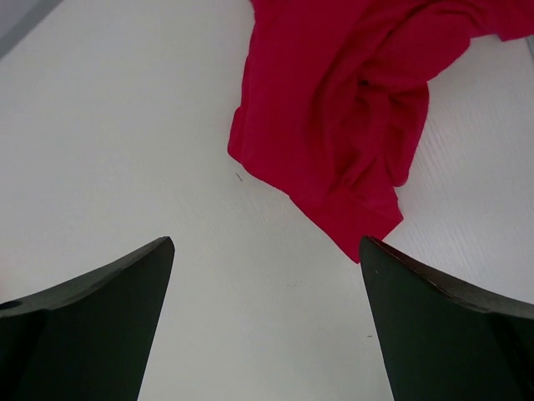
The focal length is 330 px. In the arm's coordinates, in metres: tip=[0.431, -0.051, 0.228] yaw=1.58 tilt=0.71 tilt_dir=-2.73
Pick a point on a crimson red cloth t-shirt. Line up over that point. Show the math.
Crimson red cloth t-shirt: at (330, 114)
Going straight down, the gripper lands at: (328, 179)
Gap right in the picture: about 0.004 m
Gap up in the picture: about 0.062 m
Picture right, in the arm's axes = (cos(yaw), sin(yaw)) = (cos(1.58), sin(1.58)) = (-0.009, 1.000)
Picture up, in the arm's axes = (-sin(yaw), cos(yaw)) = (-1.000, -0.009)
Move = gap right * picture right + gap up * picture up = 0.004 * (-0.009, 1.000) + 0.062 * (-1.000, -0.009) = (-0.062, 0.003) m
New position = tip + move = (0.431, -0.051) + (-0.062, 0.003) = (0.369, -0.048) m
Length of the move = sqrt((-0.062)^2 + 0.003^2) = 0.062 m
Lined up before the move (within 0.02 m)? 0.062 >= 0.02, so no
